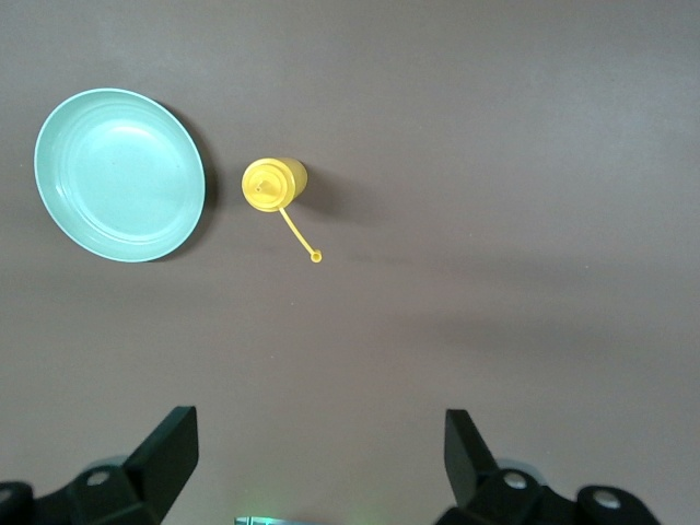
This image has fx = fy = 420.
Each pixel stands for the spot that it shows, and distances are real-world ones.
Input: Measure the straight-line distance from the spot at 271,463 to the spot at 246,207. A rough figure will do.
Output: 15 in
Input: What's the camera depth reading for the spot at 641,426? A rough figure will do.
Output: 23 in
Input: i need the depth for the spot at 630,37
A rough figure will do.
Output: 18 in
